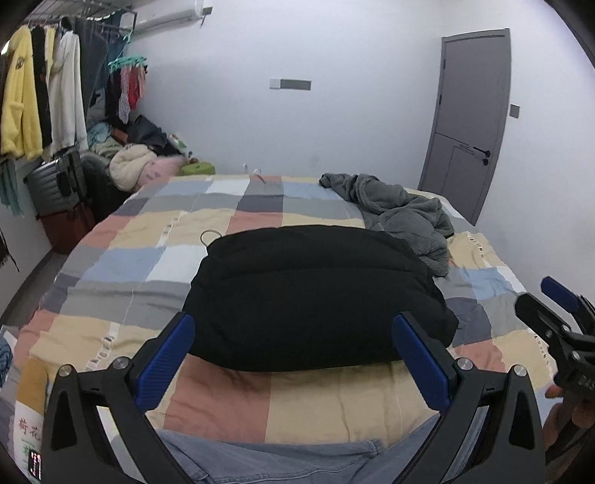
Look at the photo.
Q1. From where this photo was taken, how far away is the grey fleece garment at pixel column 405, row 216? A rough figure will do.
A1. 748 mm

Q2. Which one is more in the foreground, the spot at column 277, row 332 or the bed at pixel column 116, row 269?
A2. the spot at column 277, row 332

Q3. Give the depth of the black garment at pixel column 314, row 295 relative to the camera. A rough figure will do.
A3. 340 mm

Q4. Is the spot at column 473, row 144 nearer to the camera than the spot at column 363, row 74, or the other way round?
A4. the spot at column 473, row 144

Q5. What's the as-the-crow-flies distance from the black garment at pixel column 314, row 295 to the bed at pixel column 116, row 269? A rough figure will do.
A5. 588 mm

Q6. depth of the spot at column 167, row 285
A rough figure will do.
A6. 515 mm

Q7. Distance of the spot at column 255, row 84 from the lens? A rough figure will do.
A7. 1605 mm

